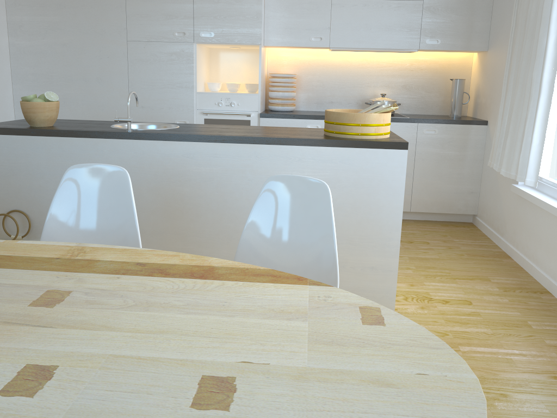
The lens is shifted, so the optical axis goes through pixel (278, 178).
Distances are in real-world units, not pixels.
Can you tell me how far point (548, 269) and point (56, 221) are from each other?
2.86 m

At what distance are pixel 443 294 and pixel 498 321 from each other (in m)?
0.37

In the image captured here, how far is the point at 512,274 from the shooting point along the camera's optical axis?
3.27 m

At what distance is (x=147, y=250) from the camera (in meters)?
1.48

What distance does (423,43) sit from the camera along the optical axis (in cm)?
430

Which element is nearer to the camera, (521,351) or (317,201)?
(317,201)

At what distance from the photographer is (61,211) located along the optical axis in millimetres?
1921

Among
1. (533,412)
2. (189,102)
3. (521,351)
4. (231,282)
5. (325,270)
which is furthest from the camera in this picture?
(189,102)

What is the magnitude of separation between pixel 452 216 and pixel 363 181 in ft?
7.45

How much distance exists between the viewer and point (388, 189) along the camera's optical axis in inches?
101

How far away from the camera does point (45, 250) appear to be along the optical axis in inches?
57.4

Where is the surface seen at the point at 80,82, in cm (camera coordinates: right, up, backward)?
(-181, 88, -439)

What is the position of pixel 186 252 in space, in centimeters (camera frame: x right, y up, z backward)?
(-52, -42, -272)

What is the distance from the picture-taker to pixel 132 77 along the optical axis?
14.3 ft

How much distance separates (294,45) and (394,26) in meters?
0.91

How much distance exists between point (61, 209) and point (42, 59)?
3.01 m

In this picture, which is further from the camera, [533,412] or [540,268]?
[540,268]

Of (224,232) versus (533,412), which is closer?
(533,412)

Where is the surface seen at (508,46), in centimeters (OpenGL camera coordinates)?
(173, 100, -363)

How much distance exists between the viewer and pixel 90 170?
1.93m

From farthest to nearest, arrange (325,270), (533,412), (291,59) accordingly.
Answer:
(291,59)
(533,412)
(325,270)

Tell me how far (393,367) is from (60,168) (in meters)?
2.31

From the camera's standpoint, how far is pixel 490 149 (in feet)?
13.5
